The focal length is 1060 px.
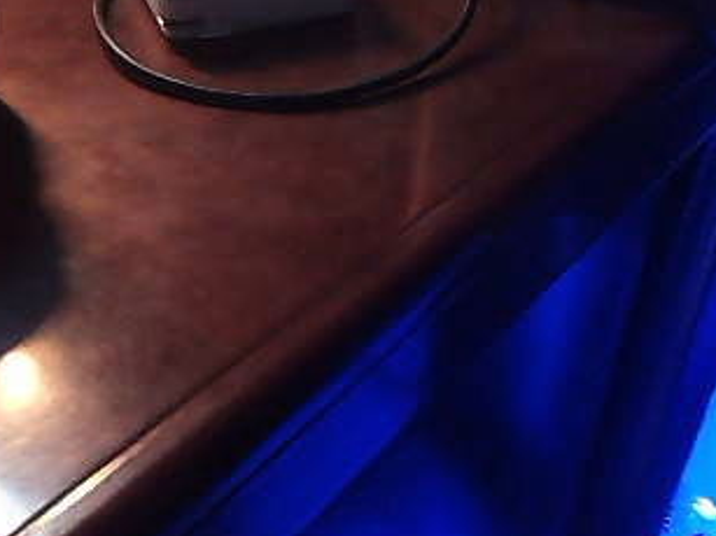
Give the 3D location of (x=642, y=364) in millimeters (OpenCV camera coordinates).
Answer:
(225, 78, 861)

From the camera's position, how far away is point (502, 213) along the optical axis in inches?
13.12

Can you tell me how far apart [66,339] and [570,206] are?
0.18 m

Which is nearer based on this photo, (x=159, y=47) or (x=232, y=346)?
(x=232, y=346)

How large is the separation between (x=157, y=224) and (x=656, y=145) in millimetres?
199

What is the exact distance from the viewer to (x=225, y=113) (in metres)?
0.37

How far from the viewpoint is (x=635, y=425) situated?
0.90m

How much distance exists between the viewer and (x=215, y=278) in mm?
293

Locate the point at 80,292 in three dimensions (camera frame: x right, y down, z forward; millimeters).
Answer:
(-76, 7, 286)

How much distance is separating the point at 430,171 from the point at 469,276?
0.04m

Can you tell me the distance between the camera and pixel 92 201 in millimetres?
321

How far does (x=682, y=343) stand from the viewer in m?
0.85

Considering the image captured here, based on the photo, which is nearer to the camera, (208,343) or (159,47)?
(208,343)

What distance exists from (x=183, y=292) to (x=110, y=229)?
38mm

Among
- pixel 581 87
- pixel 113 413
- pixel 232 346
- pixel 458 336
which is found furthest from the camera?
pixel 581 87

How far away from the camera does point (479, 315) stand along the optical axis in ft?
1.10

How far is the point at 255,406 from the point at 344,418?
37 mm

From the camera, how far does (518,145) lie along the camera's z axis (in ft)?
1.17

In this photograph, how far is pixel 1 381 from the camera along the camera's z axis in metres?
0.26

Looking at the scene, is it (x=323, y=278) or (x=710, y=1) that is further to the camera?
(x=710, y=1)

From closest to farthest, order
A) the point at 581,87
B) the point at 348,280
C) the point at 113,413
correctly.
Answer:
1. the point at 113,413
2. the point at 348,280
3. the point at 581,87

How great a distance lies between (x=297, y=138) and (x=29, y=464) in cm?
16.0

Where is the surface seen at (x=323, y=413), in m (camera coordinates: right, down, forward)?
(-0.009, 0.038, 0.276)
